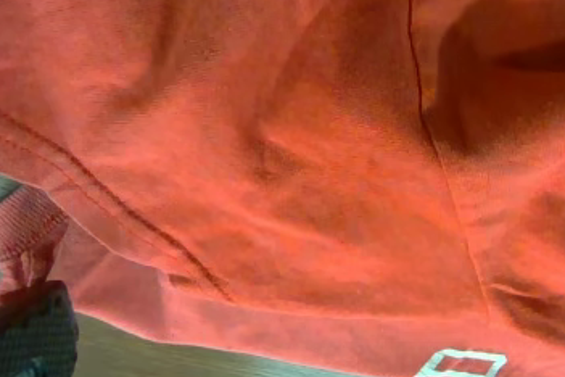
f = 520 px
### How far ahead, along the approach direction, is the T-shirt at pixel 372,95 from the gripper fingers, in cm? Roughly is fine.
Estimated 7 centimetres.

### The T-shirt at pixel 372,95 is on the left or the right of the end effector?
Going by the photo, right.

